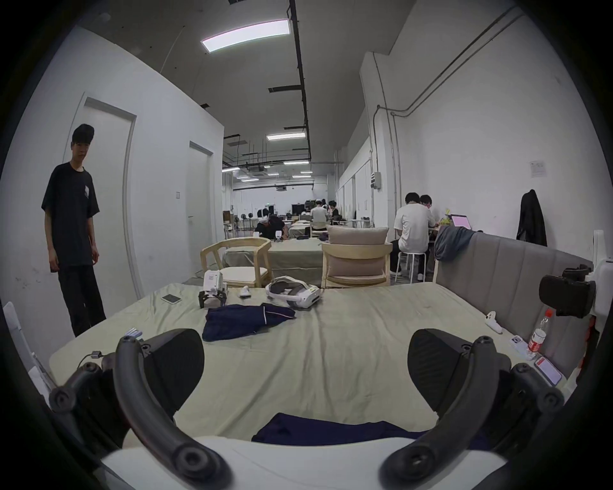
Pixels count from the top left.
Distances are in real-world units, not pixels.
Question: distance pixel x=356, y=281 and pixel x=276, y=183
Roughly is fine. Answer in a sentence.
Answer: Measured in 3D, the distance from pixel x=356, y=281 to pixel x=276, y=183 is 23 ft.

Question: camera to pixel x=193, y=191 distance pls
Roughly is fine. Answer in a sentence.
Answer: The estimated depth of pixel x=193, y=191 from the camera is 9 ft.

Question: I'm trying to tell which is farther from the camera, pixel x=347, y=104 or pixel x=405, y=115. Answer in a sentence.
Answer: Depth comparison of pixel x=347, y=104 and pixel x=405, y=115: the farther is pixel x=347, y=104.

Question: distance from camera to pixel x=356, y=281? Roughly is fine. Answer in a sentence.
Answer: From the viewpoint of this photo, pixel x=356, y=281 is 4 ft away.

Question: Which is farther out, pixel x=276, y=183 or pixel x=345, y=280? Answer in a sentence.
Answer: Checking pixel x=276, y=183 against pixel x=345, y=280, the farther from the camera turns out to be pixel x=276, y=183.

Question: Now find how far pixel x=401, y=163 is from pixel x=345, y=280. Roughly is fine. Answer in a sentence.
Answer: Taking depth into account, pixel x=345, y=280 and pixel x=401, y=163 are 11 ft apart.

Question: From where this photo was taken, how far away is pixel x=401, y=163? Roughly is fine. Answer in a sentence.
Answer: The camera sees pixel x=401, y=163 at a depth of 11 ft.

